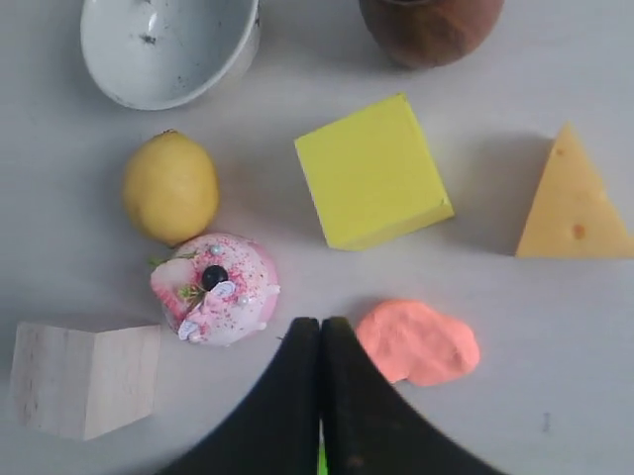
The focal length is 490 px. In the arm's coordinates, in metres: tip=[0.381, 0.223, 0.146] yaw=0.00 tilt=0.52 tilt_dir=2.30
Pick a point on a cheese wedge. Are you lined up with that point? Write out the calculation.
Cheese wedge: pixel (573, 223)
Going straight down, the gripper lands at: (419, 283)
Error right in the image ≈ 0.075 m
Error up in the image ≈ 0.036 m
Image right, in the arm's axes = (cos(yaw), sin(yaw)) = (cos(0.00), sin(0.00)) = (1.000, 0.000)
Image up, in the arm's axes = (-sin(yaw), cos(yaw)) = (0.000, 1.000)
Move = error right × image right + error up × image up = 0.075 × (1.000, 0.000) + 0.036 × (0.000, 1.000) = (0.075, 0.036) m
Goal = tip + move = (0.381, 0.223) + (0.075, 0.036) = (0.456, 0.259) m
Distance to move = √(0.075² + 0.036²) = 0.083 m
Lined up (within 0.02 m)? 0.083 ≥ 0.02, so no
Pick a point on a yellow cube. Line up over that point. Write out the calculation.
Yellow cube: pixel (374, 183)
Going straight down, the gripper lands at: (419, 283)
Error right in the image ≈ -0.015 m
Error up in the image ≈ 0.054 m
Image right, in the arm's axes = (cos(yaw), sin(yaw)) = (cos(0.00), sin(0.00)) = (1.000, 0.000)
Image up, in the arm's axes = (-sin(yaw), cos(yaw)) = (0.000, 1.000)
Move = error right × image right + error up × image up = -0.015 × (1.000, 0.000) + 0.054 × (0.000, 1.000) = (-0.015, 0.054) m
Goal = tip + move = (0.381, 0.223) + (-0.015, 0.054) = (0.366, 0.277) m
Distance to move = √((-0.015)² + 0.054²) = 0.056 m
Lined up before moving (within 0.02 m)? 0.056 ≥ 0.02, so no
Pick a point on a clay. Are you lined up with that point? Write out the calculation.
Clay: pixel (419, 345)
Going straight down, the gripper lands at: (419, 283)
Error right in the image ≈ 0.002 m
Error up in the image ≈ -0.032 m
Image right, in the arm's axes = (cos(yaw), sin(yaw)) = (cos(0.00), sin(0.00)) = (1.000, 0.000)
Image up, in the arm's axes = (-sin(yaw), cos(yaw)) = (0.000, 1.000)
Move = error right × image right + error up × image up = 0.002 × (1.000, 0.000) + (-0.032) × (0.000, 1.000) = (0.002, -0.032) m
Goal = tip + move = (0.381, 0.223) + (0.002, -0.032) = (0.383, 0.191) m
Distance to move = √(0.002² + (-0.032)²) = 0.032 m
Lined up (within 0.02 m)? 0.032 ≥ 0.02, so no
